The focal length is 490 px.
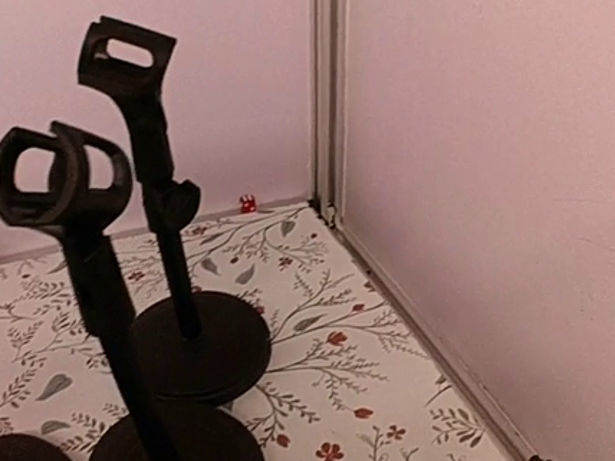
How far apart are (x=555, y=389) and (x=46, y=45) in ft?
1.754

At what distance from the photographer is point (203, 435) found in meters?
0.278

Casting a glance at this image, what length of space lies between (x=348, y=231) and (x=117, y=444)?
0.382 metres

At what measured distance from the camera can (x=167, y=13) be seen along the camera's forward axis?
449 mm

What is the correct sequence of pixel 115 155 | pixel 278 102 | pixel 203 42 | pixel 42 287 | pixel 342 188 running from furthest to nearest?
pixel 342 188, pixel 278 102, pixel 203 42, pixel 42 287, pixel 115 155

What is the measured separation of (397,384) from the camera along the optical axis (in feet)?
1.084

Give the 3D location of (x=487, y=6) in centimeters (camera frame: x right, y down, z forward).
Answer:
(12.1, -15.2, 29.3)

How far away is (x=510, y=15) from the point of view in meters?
0.276

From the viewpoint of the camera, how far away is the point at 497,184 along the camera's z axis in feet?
1.077

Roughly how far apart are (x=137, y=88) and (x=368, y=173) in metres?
0.322

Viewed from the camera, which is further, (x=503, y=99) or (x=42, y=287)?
(x=42, y=287)

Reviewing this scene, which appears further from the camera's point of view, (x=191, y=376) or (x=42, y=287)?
(x=42, y=287)

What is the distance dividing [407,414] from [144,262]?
0.291 m

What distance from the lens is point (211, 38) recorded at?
47.8 cm

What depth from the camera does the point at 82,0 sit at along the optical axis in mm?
411

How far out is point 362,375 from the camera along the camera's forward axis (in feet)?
1.111

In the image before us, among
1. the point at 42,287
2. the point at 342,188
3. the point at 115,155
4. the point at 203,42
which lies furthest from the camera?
the point at 342,188

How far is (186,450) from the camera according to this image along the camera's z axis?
10.57 inches

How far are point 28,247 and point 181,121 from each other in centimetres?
23.1

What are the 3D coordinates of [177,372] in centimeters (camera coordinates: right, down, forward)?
(-9.0, 9.8, 32.2)

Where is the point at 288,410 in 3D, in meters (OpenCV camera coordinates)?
(-0.013, 0.120, 0.312)

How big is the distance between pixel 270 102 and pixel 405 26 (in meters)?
0.194

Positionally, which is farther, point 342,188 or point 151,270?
point 342,188
